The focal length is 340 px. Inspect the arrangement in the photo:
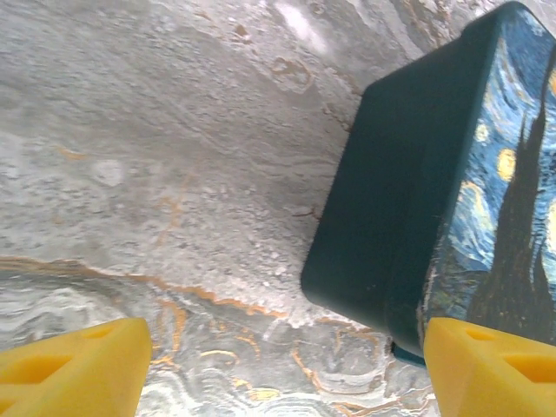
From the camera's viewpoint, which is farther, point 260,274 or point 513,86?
point 260,274

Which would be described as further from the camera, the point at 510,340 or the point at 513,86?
the point at 513,86

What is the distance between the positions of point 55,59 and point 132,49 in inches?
1.06

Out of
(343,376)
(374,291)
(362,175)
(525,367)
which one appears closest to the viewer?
(525,367)

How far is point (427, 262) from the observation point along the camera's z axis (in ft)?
0.33

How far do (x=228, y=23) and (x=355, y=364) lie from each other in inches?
6.93

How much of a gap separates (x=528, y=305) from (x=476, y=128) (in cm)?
6.6

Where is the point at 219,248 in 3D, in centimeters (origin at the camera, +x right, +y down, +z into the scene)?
(-2.4, 1.7, 14.5)

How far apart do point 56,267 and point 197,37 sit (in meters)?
0.10

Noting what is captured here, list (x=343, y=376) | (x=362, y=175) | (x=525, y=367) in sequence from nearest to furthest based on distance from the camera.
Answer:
(x=525, y=367)
(x=362, y=175)
(x=343, y=376)

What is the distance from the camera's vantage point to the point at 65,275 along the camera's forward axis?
0.12 meters

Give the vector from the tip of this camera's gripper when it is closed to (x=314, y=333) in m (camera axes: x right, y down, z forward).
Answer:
(0.016, 0.026, 0.072)

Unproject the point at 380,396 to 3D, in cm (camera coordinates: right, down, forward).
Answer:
(5.6, 10.2, 18.3)

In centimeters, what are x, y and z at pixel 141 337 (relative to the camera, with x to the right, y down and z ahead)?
(-3.6, 3.4, 9.0)

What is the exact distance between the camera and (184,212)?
139 millimetres

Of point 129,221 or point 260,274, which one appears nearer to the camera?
point 129,221

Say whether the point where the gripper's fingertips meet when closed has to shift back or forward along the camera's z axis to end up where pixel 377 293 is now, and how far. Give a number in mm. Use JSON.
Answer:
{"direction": "forward", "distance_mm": 22}

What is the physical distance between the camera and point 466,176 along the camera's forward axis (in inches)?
4.15

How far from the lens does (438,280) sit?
3.87 inches

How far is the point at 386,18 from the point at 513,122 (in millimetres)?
105

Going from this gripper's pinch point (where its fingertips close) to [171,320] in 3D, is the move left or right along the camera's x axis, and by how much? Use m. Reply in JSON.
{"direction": "left", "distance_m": 0.044}

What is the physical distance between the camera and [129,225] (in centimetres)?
13.0

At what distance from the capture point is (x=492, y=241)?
0.362 feet

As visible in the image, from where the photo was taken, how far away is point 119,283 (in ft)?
0.42

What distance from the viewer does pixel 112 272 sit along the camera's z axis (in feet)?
0.42

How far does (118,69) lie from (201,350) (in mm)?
116

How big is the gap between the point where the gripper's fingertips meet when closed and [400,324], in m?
0.04
